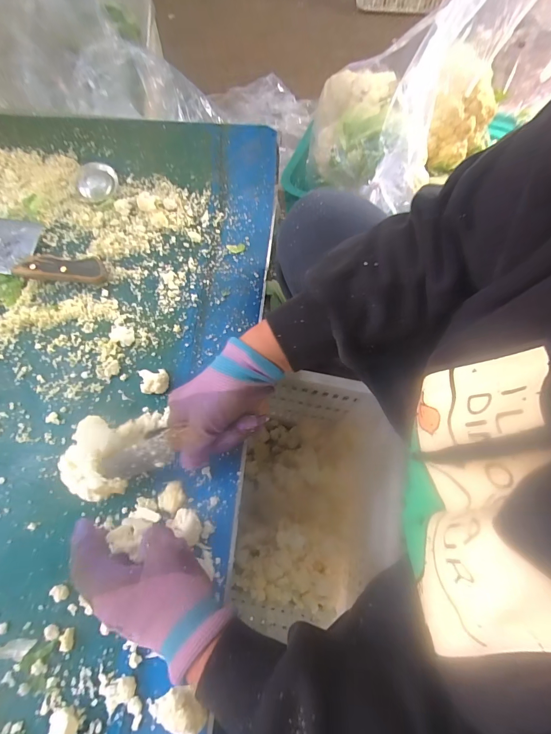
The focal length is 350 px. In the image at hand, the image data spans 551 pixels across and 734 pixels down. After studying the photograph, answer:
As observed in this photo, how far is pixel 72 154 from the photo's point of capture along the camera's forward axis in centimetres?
48.5

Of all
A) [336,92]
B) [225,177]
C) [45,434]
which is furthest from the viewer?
[336,92]

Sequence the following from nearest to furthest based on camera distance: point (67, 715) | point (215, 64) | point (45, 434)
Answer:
point (67, 715) → point (45, 434) → point (215, 64)

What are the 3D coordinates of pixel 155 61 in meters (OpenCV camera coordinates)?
(-0.183, -0.466, 0.534)

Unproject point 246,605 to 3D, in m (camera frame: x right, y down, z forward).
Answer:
(-0.046, 0.377, 0.552)

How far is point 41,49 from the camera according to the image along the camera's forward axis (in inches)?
27.33

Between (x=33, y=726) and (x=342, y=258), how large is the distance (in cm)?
46.8

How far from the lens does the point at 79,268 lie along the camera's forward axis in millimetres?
422

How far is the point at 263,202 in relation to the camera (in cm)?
46.7

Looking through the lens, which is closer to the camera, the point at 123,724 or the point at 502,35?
the point at 123,724

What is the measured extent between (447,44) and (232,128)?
32.5cm

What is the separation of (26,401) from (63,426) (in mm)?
54

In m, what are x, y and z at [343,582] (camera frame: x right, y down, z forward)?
(0.114, 0.362, 0.587)

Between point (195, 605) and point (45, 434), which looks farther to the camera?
point (45, 434)

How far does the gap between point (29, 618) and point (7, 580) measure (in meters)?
0.040

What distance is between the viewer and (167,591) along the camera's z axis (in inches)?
10.10

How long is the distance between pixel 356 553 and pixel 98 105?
831 mm

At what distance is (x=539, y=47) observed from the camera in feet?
2.044

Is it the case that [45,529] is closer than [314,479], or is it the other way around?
[45,529]

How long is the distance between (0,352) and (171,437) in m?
0.256

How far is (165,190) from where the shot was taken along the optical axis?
47.6 centimetres

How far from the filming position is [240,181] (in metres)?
0.468

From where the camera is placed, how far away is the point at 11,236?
0.446 metres
